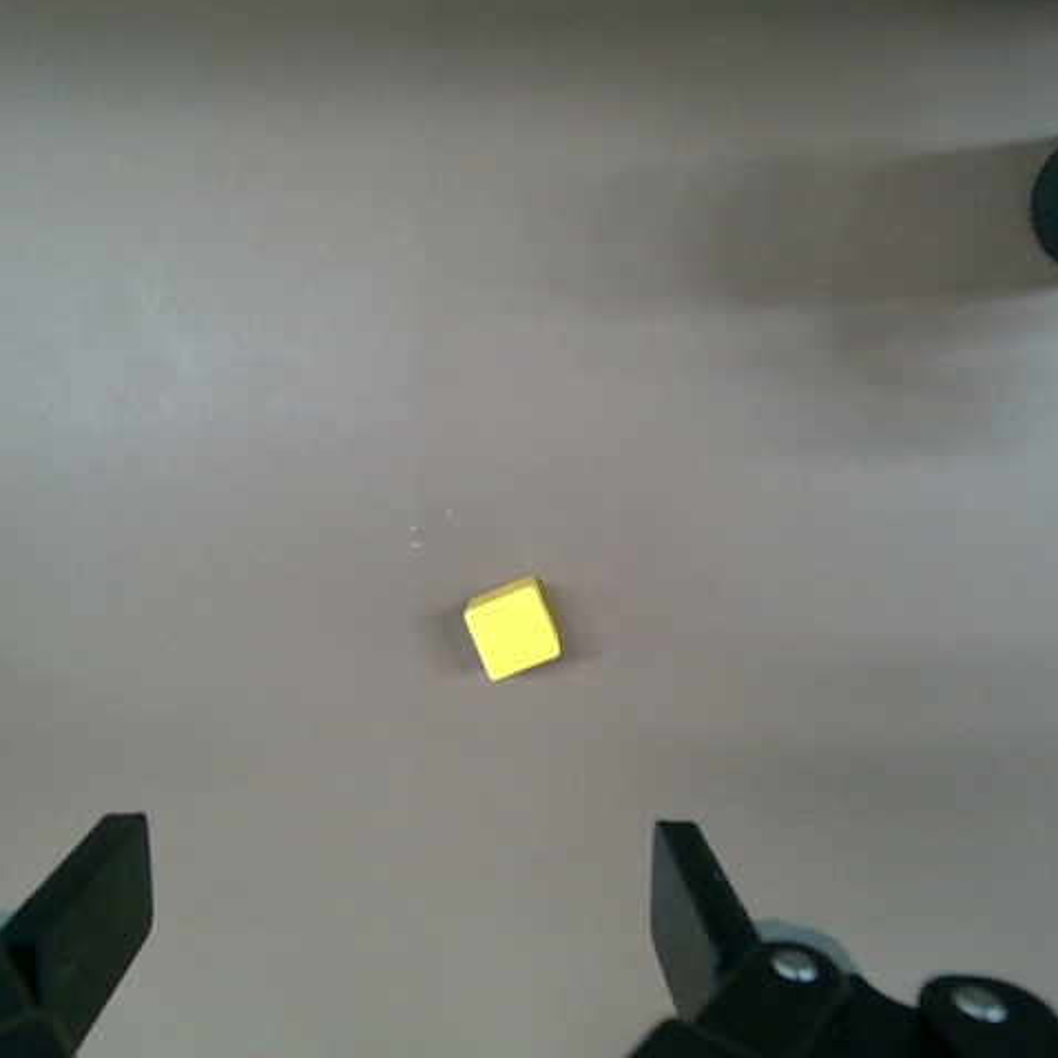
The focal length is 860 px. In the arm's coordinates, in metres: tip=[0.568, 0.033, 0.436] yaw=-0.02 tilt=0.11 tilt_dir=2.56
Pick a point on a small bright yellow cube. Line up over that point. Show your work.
Small bright yellow cube: at (512, 625)
Spot straight below the gripper: (504, 579)
Error right in the picture ≈ 0.006 m
Error up in the picture ≈ -0.024 m
Picture right, in the arm's axes = (cos(yaw), sin(yaw)) = (cos(-0.02), sin(-0.02)) = (1.000, -0.020)
Picture up, in the arm's axes = (-sin(yaw), cos(yaw)) = (0.020, 1.000)
Move = error right × picture right + error up × picture up = 0.006 × (1.000, -0.020) + (-0.024) × (0.020, 1.000) = (0.006, -0.024) m
Goal = tip + move = (0.568, 0.033) + (0.006, -0.024) = (0.574, 0.009) m
Distance to move = √(0.006² + (-0.024)²) = 0.025 m
Lined up to begin with (within 0.02 m)? 0.025 ≥ 0.02, so no
